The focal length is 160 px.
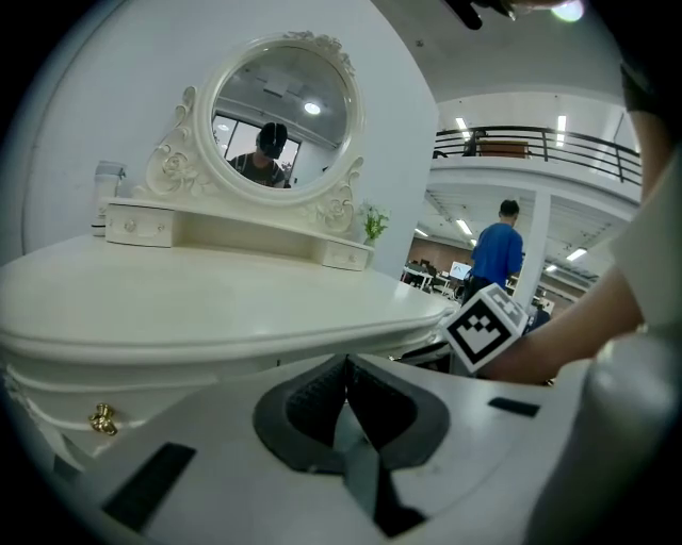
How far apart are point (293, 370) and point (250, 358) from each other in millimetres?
62

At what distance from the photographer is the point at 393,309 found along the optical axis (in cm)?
27.3

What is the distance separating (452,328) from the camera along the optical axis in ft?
0.507

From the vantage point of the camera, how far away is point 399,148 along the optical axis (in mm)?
666

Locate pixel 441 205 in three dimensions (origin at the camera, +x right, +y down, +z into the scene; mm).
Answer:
(2689, -1831, 3754)

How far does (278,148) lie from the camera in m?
0.408

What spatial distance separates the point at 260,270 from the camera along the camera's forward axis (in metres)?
0.283

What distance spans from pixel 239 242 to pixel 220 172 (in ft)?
0.639

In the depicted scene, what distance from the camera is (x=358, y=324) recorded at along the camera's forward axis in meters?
0.189

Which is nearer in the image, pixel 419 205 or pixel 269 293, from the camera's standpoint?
pixel 269 293

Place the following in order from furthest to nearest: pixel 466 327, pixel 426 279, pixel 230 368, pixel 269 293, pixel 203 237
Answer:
pixel 426 279 → pixel 203 237 → pixel 269 293 → pixel 466 327 → pixel 230 368

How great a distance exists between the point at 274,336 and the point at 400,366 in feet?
0.339

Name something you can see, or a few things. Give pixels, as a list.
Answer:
- round mirror (280, 117)

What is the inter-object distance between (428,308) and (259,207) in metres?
0.517

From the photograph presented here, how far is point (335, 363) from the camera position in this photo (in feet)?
0.295

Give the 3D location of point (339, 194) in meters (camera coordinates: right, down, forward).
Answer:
(-0.011, -0.284, 0.540)

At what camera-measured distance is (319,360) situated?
9.3cm

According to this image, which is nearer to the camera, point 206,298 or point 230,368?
point 230,368
